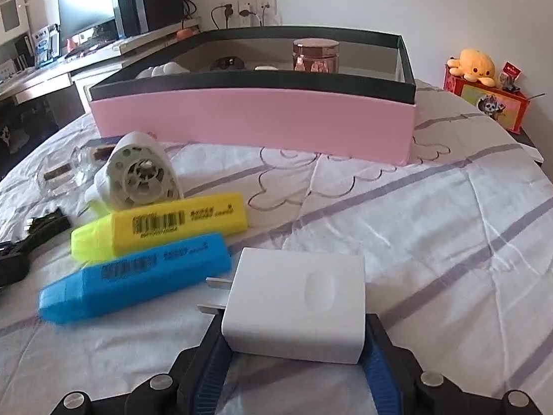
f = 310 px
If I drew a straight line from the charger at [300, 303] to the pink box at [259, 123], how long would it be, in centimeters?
Looks like 14.8 centimeters.
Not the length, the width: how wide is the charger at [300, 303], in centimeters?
4.9 centimeters or so.
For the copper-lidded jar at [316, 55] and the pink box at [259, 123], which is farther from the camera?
The copper-lidded jar is the farther one.
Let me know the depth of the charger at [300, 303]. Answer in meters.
Around 0.105 meters.
